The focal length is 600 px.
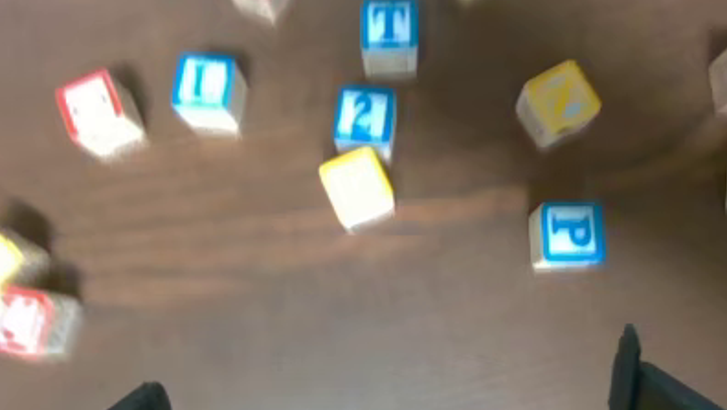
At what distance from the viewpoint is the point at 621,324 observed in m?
0.306

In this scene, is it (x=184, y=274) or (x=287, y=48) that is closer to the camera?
(x=184, y=274)

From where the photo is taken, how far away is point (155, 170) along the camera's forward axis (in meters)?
0.343

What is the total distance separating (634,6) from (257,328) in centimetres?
28.5

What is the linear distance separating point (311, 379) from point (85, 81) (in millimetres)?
198

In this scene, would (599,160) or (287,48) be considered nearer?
(599,160)

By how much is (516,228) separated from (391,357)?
0.315 feet

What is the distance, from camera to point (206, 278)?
0.326 m

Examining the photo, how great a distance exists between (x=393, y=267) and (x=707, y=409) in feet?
0.822

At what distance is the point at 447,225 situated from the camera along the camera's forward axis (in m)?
0.324

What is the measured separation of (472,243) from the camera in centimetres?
32.1

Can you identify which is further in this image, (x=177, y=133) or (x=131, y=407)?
(x=177, y=133)

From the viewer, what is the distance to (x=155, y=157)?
13.56 inches

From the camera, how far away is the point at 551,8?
35.0 cm

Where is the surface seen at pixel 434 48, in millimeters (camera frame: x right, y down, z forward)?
(42, -91, 349)

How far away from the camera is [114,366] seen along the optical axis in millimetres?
319

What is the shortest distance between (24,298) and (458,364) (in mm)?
220

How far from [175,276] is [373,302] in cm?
10.9

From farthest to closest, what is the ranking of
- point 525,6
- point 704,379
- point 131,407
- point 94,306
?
point 525,6
point 94,306
point 704,379
point 131,407

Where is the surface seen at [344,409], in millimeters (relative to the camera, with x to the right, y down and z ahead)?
(-10, 105, 306)

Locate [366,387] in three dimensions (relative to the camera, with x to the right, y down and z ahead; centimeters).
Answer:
(0.2, 9.4, 30.8)

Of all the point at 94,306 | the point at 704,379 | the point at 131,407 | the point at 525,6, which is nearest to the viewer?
the point at 131,407

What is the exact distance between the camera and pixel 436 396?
0.304 m
